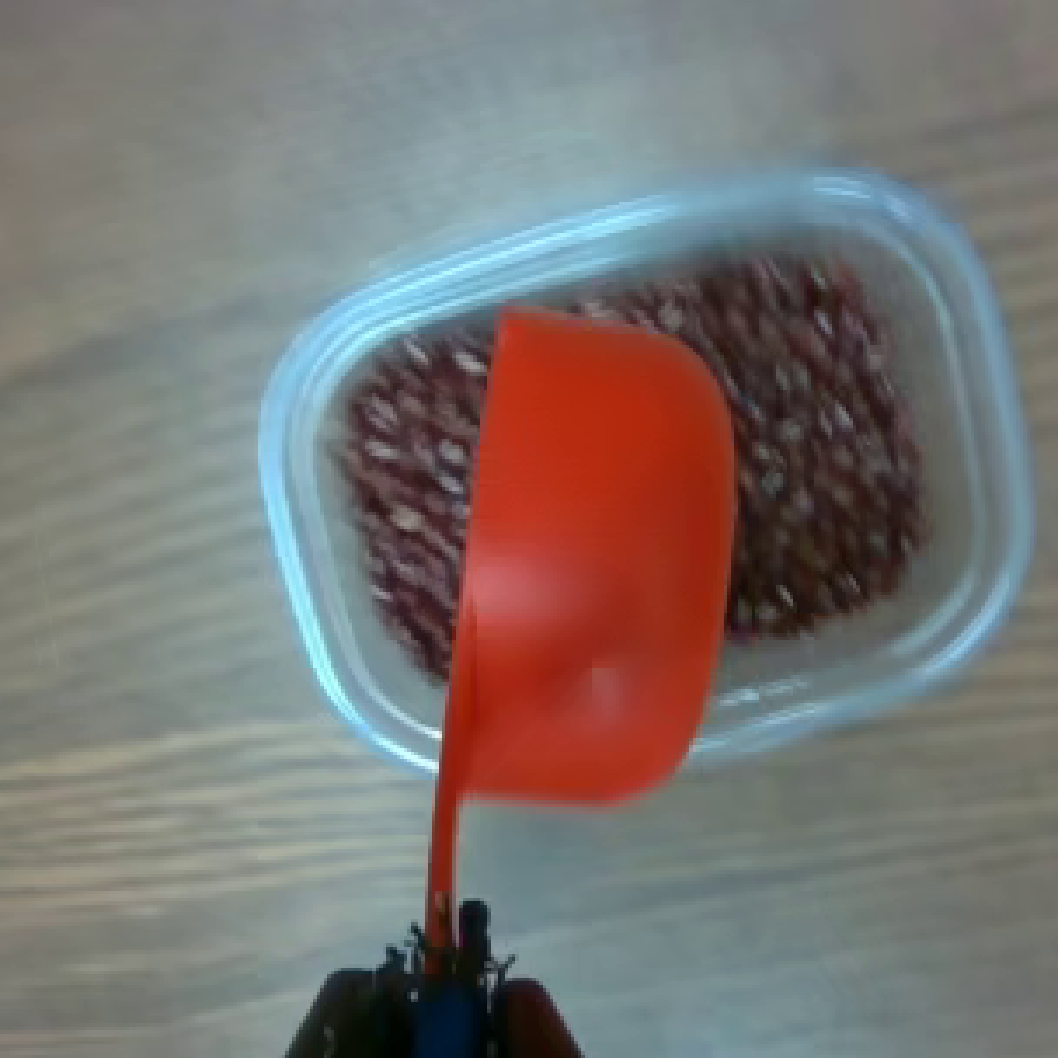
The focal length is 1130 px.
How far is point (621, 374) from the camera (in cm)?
13.2
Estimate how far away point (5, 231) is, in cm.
31.5
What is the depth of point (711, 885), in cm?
33.0
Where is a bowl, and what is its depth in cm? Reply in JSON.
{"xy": [823, 680], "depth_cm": 24.6}
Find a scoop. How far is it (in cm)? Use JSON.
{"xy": [600, 534], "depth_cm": 12.4}
